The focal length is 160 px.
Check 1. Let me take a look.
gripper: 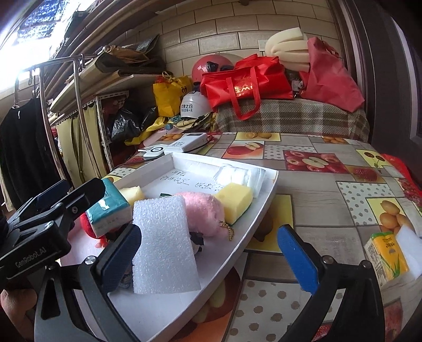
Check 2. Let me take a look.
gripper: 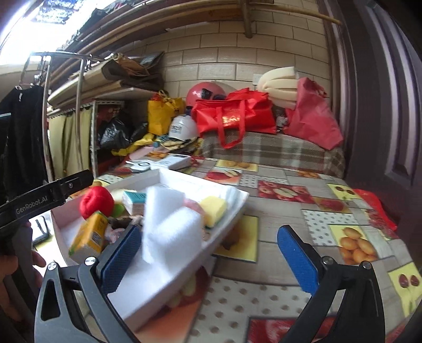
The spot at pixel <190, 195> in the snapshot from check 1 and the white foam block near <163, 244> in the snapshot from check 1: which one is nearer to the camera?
white foam block near <163, 244> in the snapshot from check 1
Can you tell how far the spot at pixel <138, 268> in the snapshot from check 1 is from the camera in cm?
10.3
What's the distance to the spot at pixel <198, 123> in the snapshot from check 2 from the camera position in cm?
79.2
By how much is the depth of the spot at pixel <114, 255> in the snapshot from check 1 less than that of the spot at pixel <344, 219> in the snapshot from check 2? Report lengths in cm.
20.7
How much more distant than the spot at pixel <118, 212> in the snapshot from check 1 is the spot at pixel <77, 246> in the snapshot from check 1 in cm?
3.1
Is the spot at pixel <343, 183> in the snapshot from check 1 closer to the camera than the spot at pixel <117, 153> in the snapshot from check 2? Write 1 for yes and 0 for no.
1
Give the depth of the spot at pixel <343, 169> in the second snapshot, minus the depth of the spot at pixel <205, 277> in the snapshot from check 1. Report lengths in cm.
45.2
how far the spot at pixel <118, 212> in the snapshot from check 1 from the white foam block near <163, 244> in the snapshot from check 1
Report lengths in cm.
7.1
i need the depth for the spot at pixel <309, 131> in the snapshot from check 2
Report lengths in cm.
61.6
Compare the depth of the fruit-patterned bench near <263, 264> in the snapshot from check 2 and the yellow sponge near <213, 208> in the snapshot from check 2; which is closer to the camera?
fruit-patterned bench
